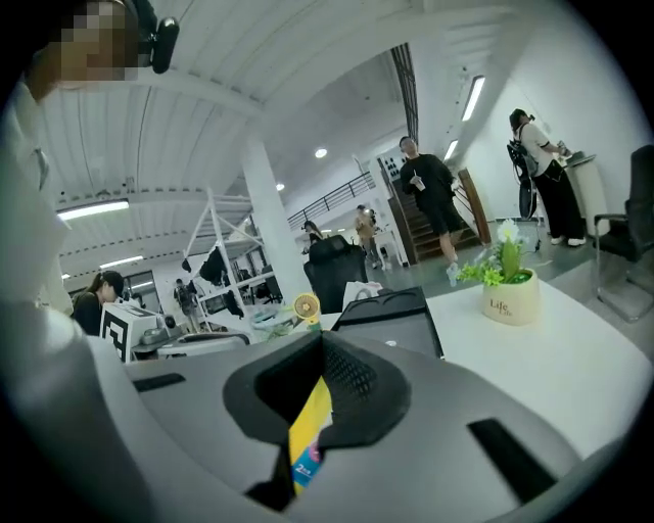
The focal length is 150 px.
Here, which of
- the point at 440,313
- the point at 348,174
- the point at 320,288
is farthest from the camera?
the point at 348,174

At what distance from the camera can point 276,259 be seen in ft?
5.16

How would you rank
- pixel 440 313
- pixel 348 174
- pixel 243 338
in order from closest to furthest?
pixel 243 338 → pixel 440 313 → pixel 348 174

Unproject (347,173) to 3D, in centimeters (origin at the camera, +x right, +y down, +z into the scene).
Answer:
(113.3, -420.2, 706.1)

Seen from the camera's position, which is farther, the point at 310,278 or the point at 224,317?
the point at 224,317

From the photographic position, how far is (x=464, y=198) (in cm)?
227.1

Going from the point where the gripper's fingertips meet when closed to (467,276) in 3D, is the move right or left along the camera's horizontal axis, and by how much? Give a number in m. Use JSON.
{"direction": "right", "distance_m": 0.270}

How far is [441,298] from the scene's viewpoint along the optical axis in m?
0.38

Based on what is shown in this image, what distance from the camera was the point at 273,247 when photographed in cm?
156.3

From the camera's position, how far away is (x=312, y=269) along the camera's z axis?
4.282 ft

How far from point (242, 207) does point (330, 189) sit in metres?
6.59

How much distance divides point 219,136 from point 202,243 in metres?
1.64

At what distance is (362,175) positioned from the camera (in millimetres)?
6675

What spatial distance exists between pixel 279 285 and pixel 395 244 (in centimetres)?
232.4

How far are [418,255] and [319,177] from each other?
6877 mm

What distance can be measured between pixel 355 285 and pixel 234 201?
157.9 centimetres

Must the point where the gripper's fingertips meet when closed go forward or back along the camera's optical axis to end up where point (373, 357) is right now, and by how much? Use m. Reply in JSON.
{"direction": "back", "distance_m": 0.031}

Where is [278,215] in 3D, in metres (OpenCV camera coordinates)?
(-0.509, -0.469, 1.620)

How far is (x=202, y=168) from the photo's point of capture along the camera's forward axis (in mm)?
1834

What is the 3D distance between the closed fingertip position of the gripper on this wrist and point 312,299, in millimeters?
341

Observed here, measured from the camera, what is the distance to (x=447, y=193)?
53.55 inches

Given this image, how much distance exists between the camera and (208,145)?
1.51m

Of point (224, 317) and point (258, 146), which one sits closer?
point (258, 146)

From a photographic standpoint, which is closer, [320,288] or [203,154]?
[320,288]

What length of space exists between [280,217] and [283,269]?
1.876 feet

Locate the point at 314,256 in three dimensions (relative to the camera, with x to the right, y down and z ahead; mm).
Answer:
(-90, -8, 1283)

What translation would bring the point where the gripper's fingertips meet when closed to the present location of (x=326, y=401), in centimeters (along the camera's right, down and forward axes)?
(0.9, 18.4, 9.3)
